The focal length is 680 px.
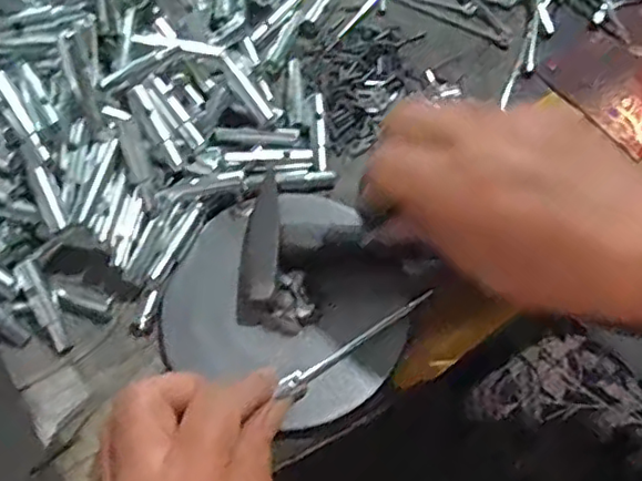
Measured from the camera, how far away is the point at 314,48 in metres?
0.44

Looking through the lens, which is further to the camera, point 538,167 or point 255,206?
point 255,206

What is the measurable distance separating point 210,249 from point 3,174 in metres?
0.11

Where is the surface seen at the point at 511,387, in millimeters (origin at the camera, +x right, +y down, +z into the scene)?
(119, 92, 421)

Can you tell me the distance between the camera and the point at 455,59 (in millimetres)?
425

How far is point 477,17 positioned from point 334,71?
0.344ft

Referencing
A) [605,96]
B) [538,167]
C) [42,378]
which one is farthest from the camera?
[605,96]

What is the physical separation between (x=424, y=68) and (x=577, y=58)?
0.10m

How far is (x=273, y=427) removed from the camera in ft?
1.02

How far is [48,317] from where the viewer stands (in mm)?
352

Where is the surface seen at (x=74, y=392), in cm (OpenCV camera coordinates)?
(-12.6, 7.8, 34.8)

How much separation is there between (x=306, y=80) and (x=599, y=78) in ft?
0.59

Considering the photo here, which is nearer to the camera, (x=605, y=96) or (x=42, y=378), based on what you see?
(x=42, y=378)

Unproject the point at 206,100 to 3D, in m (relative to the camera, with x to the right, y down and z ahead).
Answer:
(-0.068, -0.084, 0.406)

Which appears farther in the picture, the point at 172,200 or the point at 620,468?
the point at 620,468

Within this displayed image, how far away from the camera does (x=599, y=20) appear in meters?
0.43

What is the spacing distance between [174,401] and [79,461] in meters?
0.07

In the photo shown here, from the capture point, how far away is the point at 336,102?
40.9 cm

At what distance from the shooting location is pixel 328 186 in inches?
15.36

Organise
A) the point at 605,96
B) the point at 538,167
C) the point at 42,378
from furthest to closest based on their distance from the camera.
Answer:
the point at 605,96, the point at 42,378, the point at 538,167

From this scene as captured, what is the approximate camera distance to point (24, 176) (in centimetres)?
35.8

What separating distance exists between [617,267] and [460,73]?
20.4cm

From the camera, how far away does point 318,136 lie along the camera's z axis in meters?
0.40
